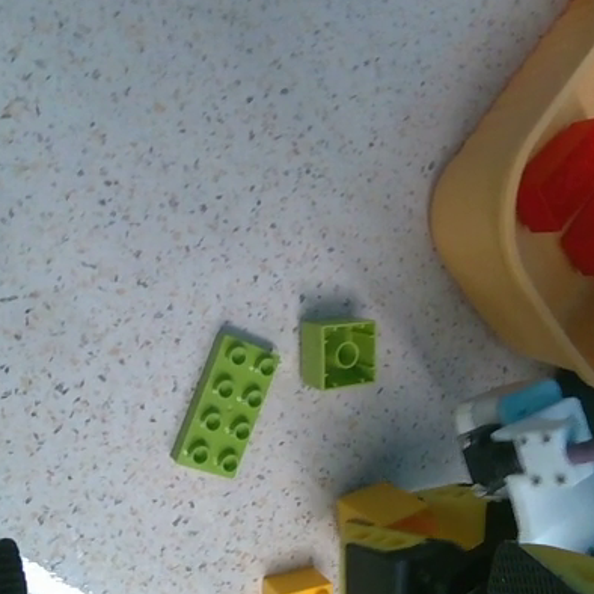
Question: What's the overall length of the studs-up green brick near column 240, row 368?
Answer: Around 0.063m.

